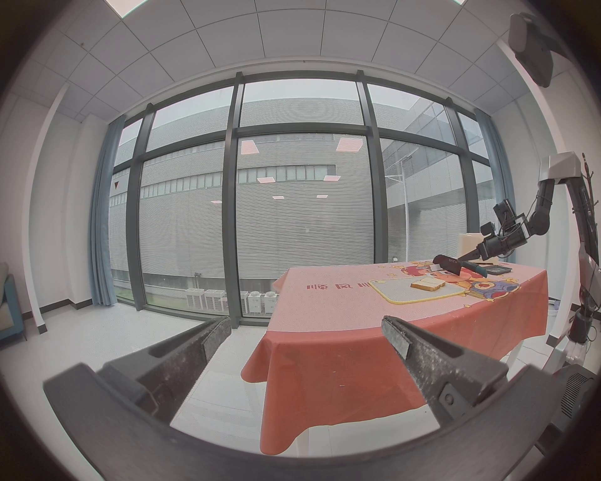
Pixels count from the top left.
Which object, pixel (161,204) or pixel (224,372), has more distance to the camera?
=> pixel (161,204)
